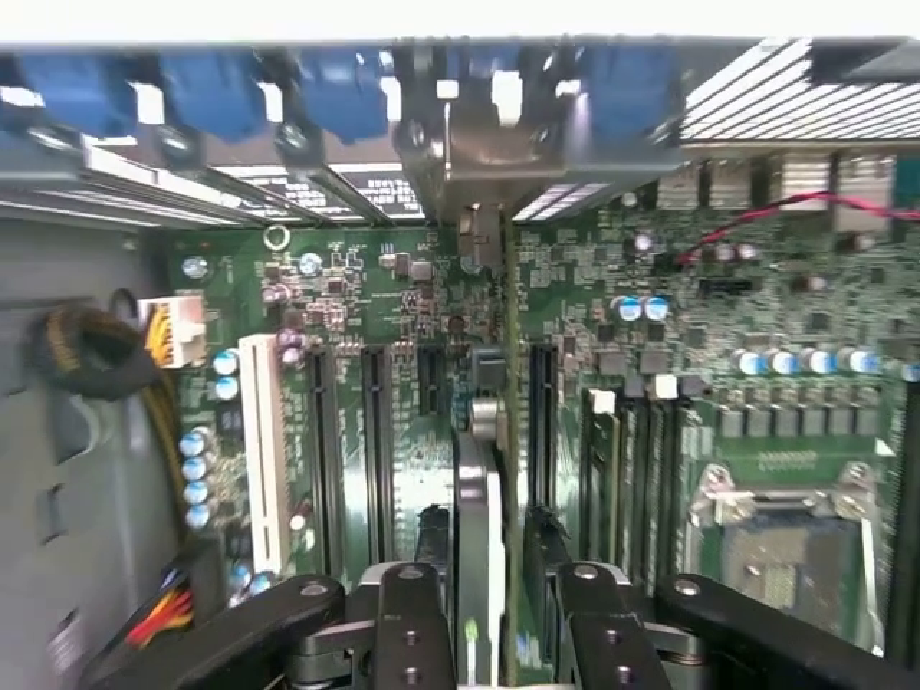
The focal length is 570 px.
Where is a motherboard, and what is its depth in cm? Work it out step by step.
Position in the image: (697, 408)
Edge pixels: (186, 460), (907, 398)
Apparent size = sqrt((907 - 186)^2 + (460 - 398)^2) = 724 px
Physical size: about 27.0 cm
Depth = focal length * physical size / apparent size = 570 * 27.0 / 724 = 21.3 cm
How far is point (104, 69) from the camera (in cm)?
8.1
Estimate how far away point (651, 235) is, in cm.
20.3
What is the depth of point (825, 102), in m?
0.124
